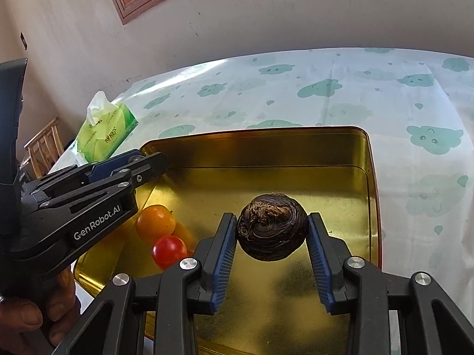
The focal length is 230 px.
From the look of it, the gold tray at (270, 331) is five inches from the camera.
The estimated distance from the rough brown ball-shaped fruit at (272, 226) to the gold tray at (270, 331) is three inches.
